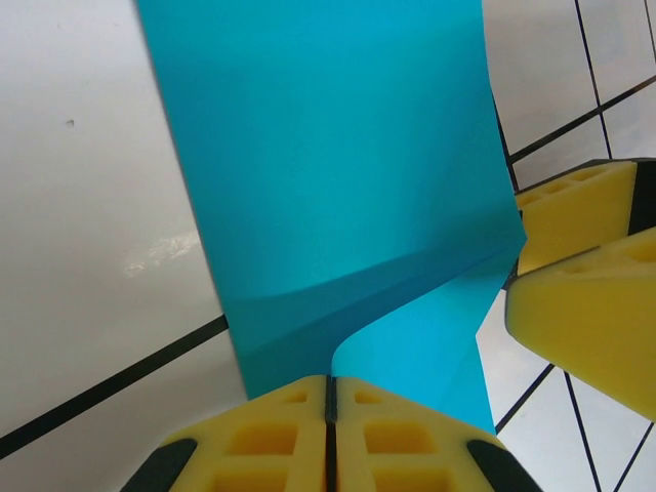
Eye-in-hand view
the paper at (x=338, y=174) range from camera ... 13 centimeters
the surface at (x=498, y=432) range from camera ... 17 centimeters
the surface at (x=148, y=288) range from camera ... 10 centimeters
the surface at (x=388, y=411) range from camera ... 7 centimeters
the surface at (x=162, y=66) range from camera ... 10 centimeters
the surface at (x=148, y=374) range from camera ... 10 centimeters
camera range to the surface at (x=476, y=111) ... 16 centimeters
